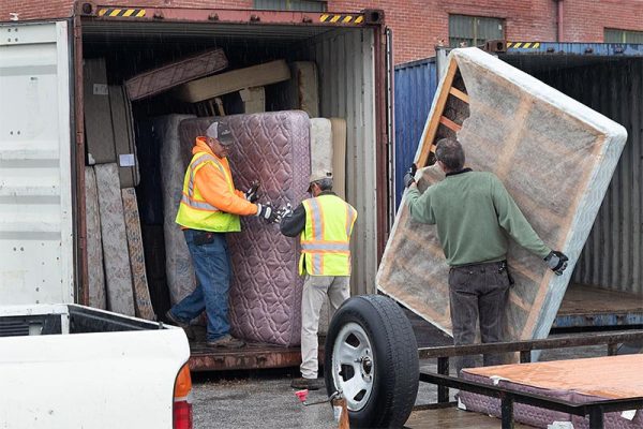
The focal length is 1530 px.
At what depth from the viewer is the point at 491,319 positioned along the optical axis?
1009 cm

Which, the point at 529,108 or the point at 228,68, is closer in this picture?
the point at 529,108

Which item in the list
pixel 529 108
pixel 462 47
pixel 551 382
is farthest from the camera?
pixel 462 47

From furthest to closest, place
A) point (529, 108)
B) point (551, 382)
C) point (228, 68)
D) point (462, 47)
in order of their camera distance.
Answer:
point (228, 68)
point (462, 47)
point (529, 108)
point (551, 382)

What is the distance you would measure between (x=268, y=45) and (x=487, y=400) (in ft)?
26.5

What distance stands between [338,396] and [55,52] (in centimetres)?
564

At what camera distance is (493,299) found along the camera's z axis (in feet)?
32.9

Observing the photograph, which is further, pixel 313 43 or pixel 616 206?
pixel 616 206

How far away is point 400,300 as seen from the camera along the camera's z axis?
10878 mm

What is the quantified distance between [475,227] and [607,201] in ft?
23.0

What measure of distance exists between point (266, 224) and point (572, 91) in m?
6.07

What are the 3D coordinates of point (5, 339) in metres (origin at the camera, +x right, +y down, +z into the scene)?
(-1.06, 0.42, 5.11)

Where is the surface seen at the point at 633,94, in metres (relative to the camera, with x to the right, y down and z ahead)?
(3.25, -1.24, 15.89)

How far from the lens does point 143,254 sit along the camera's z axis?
13.4m

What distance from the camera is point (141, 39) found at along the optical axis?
1344cm

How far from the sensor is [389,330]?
624 cm

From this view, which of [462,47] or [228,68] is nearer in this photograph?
[462,47]

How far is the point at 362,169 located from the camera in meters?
12.6

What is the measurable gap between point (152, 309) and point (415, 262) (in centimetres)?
335

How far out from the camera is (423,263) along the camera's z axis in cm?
1087

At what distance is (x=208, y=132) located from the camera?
12127 mm

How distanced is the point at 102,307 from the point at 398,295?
3.30 m

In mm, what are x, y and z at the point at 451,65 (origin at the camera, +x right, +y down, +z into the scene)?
(925, -1055, 10858)
